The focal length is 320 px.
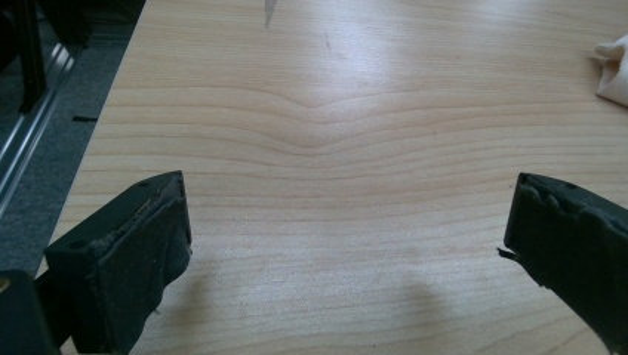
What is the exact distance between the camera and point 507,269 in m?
0.117

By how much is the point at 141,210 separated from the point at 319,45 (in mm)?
147

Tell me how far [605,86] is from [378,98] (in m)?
0.137

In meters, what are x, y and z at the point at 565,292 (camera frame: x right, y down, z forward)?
(0.057, 0.026, 0.073)

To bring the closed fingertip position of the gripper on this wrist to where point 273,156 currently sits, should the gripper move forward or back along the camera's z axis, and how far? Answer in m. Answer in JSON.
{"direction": "forward", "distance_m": 0.021}

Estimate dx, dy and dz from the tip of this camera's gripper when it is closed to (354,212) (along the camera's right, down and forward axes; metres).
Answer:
(0.006, 0.006, 0.010)

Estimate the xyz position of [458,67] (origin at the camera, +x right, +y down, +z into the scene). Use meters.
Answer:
(0.083, -0.064, 0.185)

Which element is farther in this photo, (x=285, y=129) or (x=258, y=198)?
(x=285, y=129)

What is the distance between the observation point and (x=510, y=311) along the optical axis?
0.109 metres

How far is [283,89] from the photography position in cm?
15.8

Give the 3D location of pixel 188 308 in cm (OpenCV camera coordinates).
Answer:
(-3.8, 4.0, 9.8)

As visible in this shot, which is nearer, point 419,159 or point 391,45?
point 419,159

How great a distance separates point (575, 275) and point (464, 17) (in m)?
0.206

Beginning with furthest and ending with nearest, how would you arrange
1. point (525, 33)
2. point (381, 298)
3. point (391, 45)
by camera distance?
1. point (525, 33)
2. point (391, 45)
3. point (381, 298)

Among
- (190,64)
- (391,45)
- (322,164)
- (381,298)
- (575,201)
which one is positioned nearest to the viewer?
(575,201)

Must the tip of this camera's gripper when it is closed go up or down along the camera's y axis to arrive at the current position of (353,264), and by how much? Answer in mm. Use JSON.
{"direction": "down", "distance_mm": 23}

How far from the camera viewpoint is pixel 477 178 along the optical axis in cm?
14.0

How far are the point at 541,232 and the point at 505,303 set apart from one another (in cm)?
4.6

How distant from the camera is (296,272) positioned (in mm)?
108

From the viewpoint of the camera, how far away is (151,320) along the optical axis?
0.095 metres

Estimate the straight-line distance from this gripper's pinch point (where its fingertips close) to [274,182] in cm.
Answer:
2.9

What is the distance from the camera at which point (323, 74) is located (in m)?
0.168

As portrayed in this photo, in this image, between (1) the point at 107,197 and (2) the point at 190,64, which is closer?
(1) the point at 107,197

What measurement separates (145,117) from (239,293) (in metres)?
0.087

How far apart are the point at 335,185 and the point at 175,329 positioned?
7.4 cm

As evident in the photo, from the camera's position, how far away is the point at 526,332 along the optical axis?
10.5cm

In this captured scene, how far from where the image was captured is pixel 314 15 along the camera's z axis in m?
0.199
